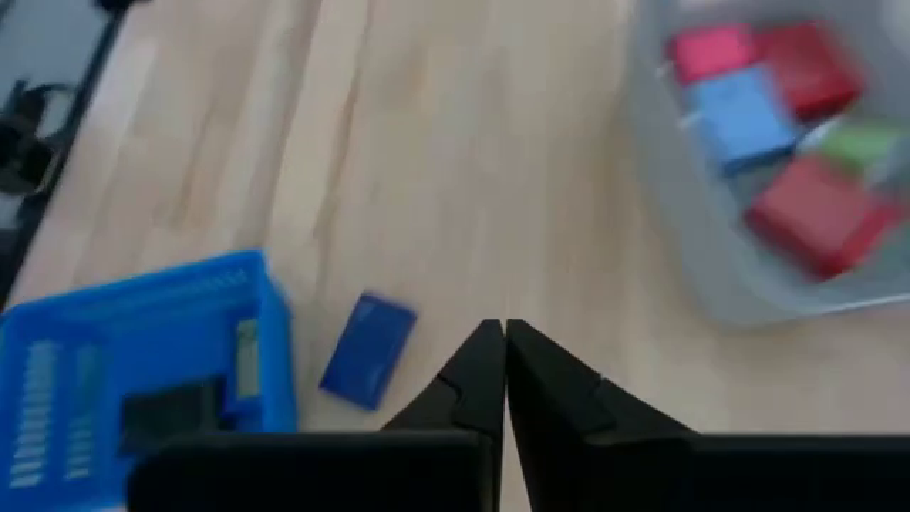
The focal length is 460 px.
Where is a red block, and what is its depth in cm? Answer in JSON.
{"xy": [822, 219], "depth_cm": 23.6}
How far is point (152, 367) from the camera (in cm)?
28.6
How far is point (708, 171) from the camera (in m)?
0.203
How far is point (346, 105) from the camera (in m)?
0.342
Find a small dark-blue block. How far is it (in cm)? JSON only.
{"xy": [380, 322], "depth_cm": 26.2}
